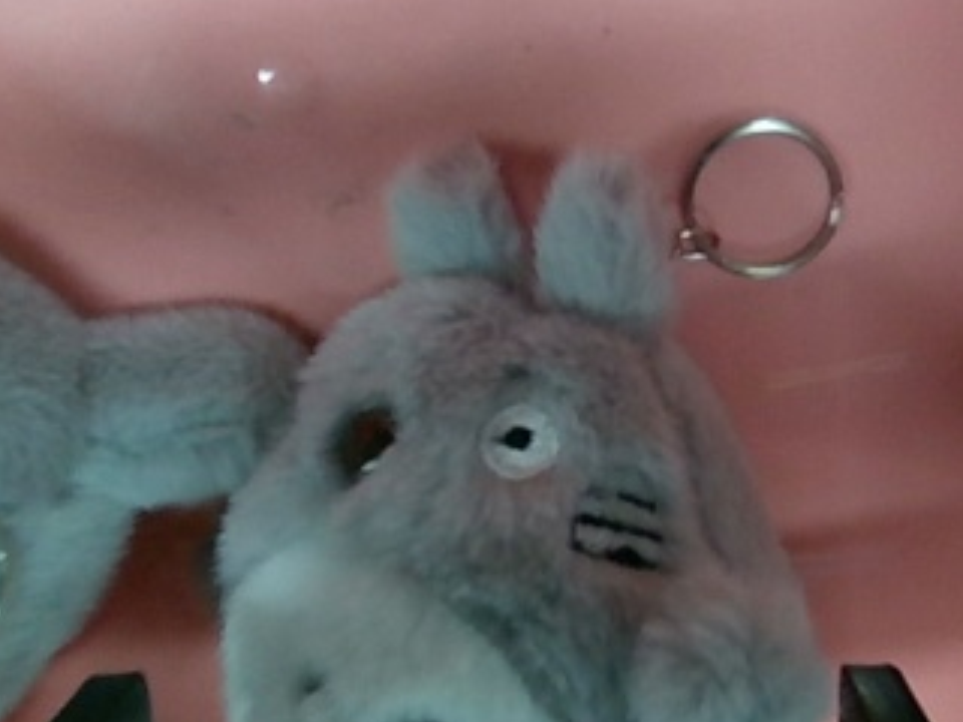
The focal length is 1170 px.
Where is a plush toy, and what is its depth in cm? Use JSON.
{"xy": [528, 681], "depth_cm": 13.3}
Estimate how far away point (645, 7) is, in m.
0.172
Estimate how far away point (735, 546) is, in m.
0.146
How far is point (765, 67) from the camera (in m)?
0.174
